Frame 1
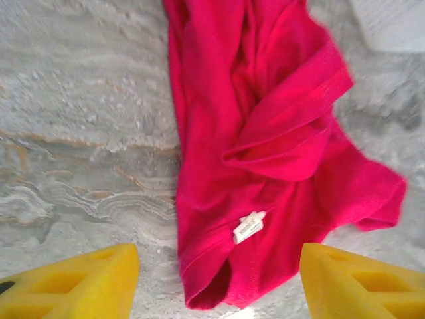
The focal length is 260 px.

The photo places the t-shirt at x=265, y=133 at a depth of 19.9 centimetres.
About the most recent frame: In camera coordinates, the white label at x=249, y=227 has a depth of 18.4 centimetres.
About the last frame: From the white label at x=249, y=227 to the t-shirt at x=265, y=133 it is 7.2 centimetres.
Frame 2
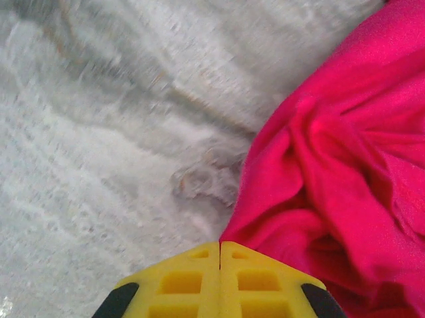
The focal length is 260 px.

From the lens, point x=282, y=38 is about 22.0 centimetres away.
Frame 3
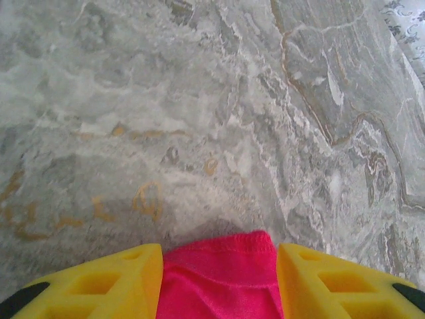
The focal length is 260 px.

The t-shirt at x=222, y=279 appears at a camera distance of 11.7 centimetres.
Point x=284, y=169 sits 15.8 centimetres from the camera.
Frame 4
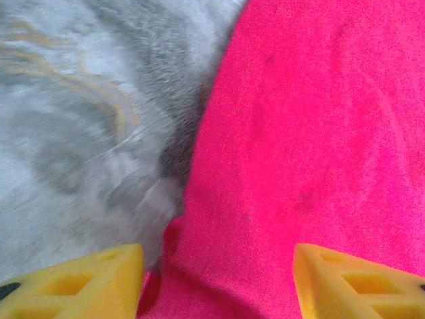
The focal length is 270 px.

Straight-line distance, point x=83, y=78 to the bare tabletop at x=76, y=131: 1.9 centimetres.
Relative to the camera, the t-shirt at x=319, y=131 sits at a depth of 14.8 centimetres.
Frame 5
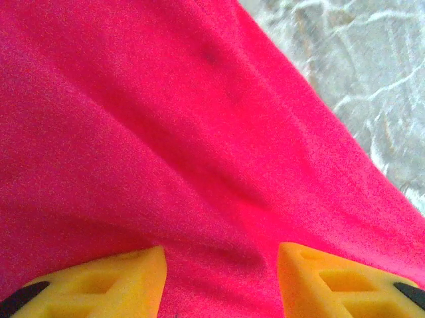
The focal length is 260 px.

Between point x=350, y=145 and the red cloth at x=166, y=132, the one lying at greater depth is point x=350, y=145.
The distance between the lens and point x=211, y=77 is 9.7 centimetres.
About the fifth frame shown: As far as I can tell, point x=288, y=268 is 8.1 centimetres from the camera.
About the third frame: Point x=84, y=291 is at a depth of 6.9 centimetres.
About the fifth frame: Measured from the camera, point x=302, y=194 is 11.9 centimetres away.
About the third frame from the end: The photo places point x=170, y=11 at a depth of 11.4 centimetres.
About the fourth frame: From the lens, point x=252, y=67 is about 12.5 centimetres away.
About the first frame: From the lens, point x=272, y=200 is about 21.6 centimetres away.
